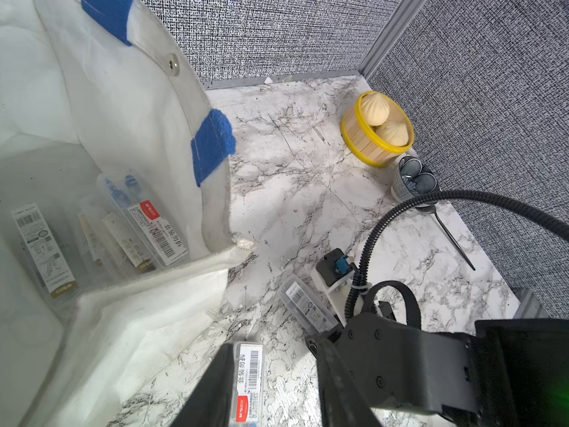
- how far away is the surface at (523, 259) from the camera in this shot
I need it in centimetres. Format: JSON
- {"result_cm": 63.4}
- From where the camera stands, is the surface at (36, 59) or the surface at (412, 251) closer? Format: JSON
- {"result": "surface at (36, 59)"}
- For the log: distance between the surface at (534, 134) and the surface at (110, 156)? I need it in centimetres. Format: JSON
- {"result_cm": 81.1}
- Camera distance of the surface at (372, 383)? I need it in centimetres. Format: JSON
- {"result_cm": 15.2}
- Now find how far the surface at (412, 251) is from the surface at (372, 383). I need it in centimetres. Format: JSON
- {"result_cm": 42.9}
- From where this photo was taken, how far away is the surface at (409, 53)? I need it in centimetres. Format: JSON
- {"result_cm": 68.9}
